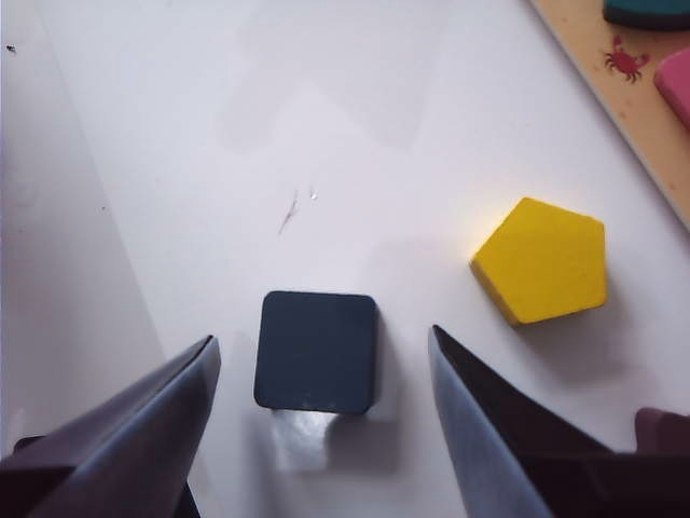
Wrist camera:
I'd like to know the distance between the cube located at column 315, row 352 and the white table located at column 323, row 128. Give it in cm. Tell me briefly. Best guess: 7.8 cm.
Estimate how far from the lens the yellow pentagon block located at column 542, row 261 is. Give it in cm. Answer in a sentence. I'd estimate 13.7 cm.
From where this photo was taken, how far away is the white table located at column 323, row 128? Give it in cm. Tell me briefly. Maybe 17.1 cm.
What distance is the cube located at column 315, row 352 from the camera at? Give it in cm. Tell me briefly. Roughly 14.0 cm.
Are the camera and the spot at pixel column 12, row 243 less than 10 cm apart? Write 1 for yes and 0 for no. 0
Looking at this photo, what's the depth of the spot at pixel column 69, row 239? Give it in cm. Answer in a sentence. The depth is 17.7 cm.
